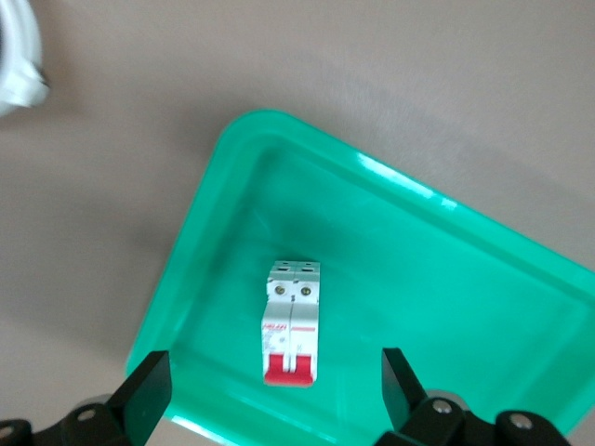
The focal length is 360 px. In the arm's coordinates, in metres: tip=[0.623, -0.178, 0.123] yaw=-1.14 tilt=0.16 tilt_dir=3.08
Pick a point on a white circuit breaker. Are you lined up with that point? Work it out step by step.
White circuit breaker: at (290, 320)
Going straight down, the gripper lands at: (291, 282)
Offset right in the picture ≈ 0.001 m
Offset up in the picture ≈ -0.016 m
Picture right, in the arm's axes = (cos(yaw), sin(yaw)) = (cos(-1.14), sin(-1.14)) = (0.418, -0.909)
Picture up, in the arm's axes = (-sin(yaw), cos(yaw)) = (0.909, 0.418)
Move = offset right * picture right + offset up * picture up = 0.001 * (0.418, -0.909) + (-0.016) * (0.909, 0.418) = (-0.014, -0.008) m
Target = tip + move = (0.623, -0.178) + (-0.014, -0.008) = (0.609, -0.186) m
Distance to move = sqrt((-0.014)^2 + (-0.008)^2) = 0.016 m
Lined up (within 0.02 m)? 0.016 < 0.02, so yes
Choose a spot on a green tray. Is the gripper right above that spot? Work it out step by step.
Green tray: at (488, 313)
Going straight down, the gripper lands at: (291, 282)
Offset right in the picture ≈ 0.154 m
Offset up in the picture ≈ -0.042 m
Picture right, in the arm's axes = (cos(yaw), sin(yaw)) = (cos(-1.14), sin(-1.14)) = (0.418, -0.909)
Picture up, in the arm's axes = (-sin(yaw), cos(yaw)) = (0.909, 0.418)
Move = offset right * picture right + offset up * picture up = 0.154 * (0.418, -0.909) + (-0.042) * (0.909, 0.418) = (0.026, -0.158) m
Target = tip + move = (0.623, -0.178) + (0.026, -0.158) = (0.649, -0.336) m
Distance to move = sqrt(0.026^2 + (-0.158)^2) = 0.160 m
Lined up (within 0.02 m)? 0.160 >= 0.02, so no
